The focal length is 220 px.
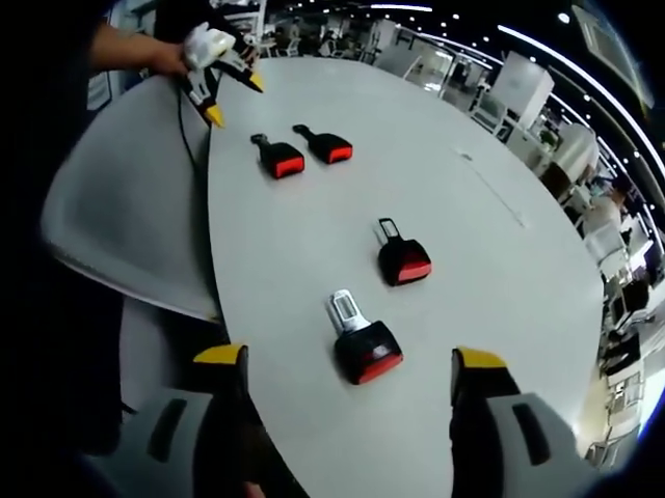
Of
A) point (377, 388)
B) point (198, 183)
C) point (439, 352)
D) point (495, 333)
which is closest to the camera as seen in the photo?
point (377, 388)

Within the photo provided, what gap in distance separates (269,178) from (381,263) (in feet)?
0.658

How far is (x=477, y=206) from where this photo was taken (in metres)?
0.363

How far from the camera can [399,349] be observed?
0.576 feet

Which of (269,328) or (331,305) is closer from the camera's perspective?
(269,328)

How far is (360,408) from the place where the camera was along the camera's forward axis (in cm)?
16.3

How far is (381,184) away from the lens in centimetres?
33.3

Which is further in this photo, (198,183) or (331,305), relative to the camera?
(198,183)

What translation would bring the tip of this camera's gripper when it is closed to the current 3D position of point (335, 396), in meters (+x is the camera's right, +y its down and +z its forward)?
(-0.008, 0.065, 0.041)

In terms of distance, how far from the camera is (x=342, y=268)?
0.787 feet

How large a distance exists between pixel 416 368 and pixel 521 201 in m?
0.566

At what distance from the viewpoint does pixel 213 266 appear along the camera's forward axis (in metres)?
0.215

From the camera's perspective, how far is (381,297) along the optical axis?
0.751ft

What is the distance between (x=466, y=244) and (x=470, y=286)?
74mm

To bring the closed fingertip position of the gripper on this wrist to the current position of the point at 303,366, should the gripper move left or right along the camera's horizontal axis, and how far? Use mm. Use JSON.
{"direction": "left", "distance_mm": 36}

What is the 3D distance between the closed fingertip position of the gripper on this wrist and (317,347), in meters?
0.073

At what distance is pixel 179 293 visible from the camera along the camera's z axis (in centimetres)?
16.5

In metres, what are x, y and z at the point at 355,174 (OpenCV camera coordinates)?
(0.026, -0.127, 0.335)

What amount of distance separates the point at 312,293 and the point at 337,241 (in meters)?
0.072

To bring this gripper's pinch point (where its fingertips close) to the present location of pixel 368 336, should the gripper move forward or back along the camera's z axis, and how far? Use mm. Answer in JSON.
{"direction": "forward", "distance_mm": 53}

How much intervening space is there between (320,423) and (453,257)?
26.0 centimetres

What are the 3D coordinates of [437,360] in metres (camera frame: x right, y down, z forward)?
(0.105, 0.113, 0.197)

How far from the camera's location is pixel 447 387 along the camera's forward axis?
18.2cm

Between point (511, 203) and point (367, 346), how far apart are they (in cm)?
52.0

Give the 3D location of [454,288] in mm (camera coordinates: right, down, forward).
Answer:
(146, 44, 250)

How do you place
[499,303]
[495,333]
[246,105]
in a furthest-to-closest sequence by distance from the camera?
[246,105] → [499,303] → [495,333]
